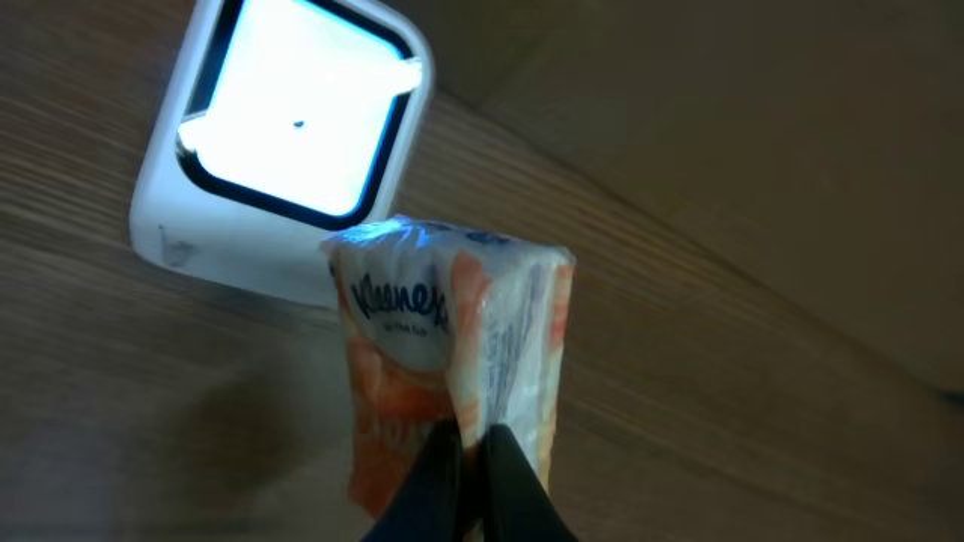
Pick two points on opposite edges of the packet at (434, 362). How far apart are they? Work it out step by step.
True span ≈ 4.7 cm
Edges: (349, 371), (562, 349)
Span in pixels = sqrt((562 - 349)^2 + (371 - 349)^2) = 214 px
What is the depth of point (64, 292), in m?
0.19
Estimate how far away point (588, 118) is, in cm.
29.7
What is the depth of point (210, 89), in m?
0.17
